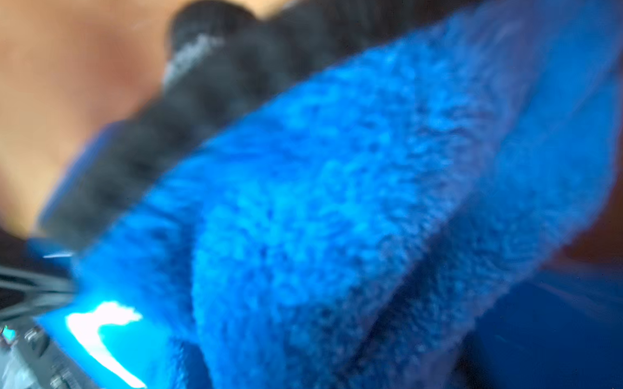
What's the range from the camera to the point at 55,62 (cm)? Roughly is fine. 24 cm
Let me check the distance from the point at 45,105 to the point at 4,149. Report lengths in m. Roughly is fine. 0.10 m
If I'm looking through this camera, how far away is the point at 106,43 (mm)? 211 mm
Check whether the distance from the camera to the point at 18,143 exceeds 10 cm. yes
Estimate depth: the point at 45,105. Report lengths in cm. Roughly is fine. 25 cm
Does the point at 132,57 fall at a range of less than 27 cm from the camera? yes
